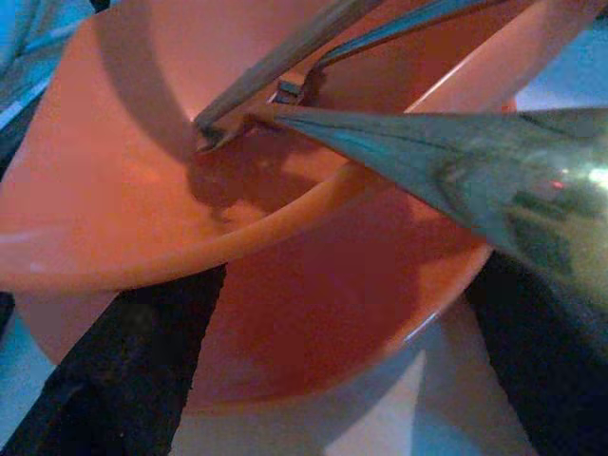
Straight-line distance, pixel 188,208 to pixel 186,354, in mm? Approximately 60 millimeters
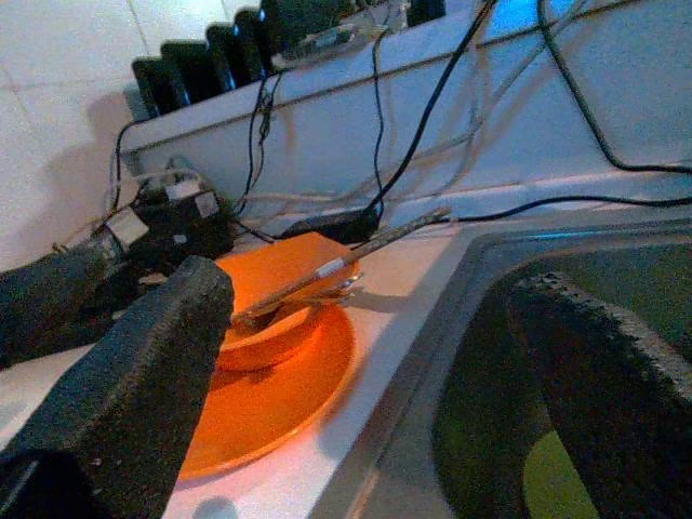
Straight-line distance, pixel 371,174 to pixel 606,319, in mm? Approximately 523 millimeters
